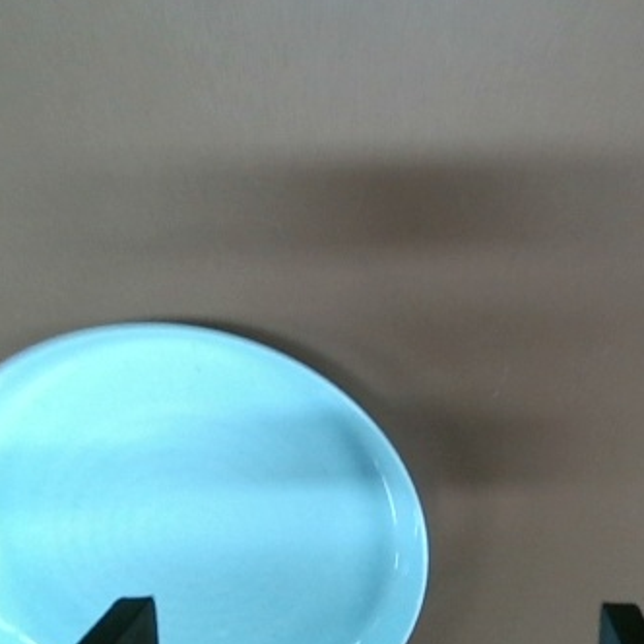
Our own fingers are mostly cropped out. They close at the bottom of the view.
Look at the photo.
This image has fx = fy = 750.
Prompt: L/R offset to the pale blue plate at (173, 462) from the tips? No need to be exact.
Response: left by 9 centimeters

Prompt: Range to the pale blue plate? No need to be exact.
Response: 28 centimeters

